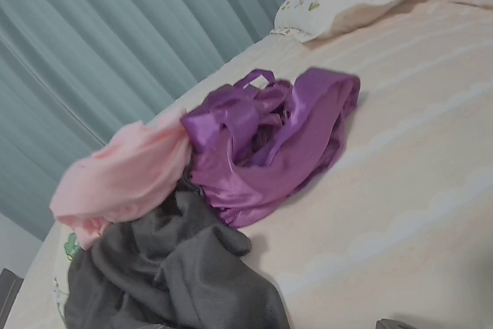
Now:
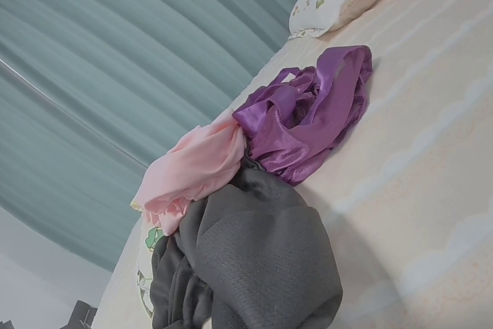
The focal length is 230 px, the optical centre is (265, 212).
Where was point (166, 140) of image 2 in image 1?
[120, 111]
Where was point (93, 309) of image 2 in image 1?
[18, 281]
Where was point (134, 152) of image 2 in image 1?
[84, 119]
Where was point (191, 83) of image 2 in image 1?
[158, 54]
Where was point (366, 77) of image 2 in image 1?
[347, 113]
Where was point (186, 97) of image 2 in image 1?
[149, 68]
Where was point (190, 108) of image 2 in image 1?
[152, 81]
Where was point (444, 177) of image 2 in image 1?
[418, 296]
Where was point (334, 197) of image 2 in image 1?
[279, 271]
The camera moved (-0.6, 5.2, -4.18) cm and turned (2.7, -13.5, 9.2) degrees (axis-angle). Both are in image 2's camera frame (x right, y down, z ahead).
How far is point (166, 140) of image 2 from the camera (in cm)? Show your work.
Same point in image 1: (120, 111)
Lens distortion: too large to triangulate
Depth by eye ~ 154.3 cm
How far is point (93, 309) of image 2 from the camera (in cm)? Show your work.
Same point in image 1: (18, 281)
Lens distortion: too large to triangulate
Depth by eye ~ 202.4 cm
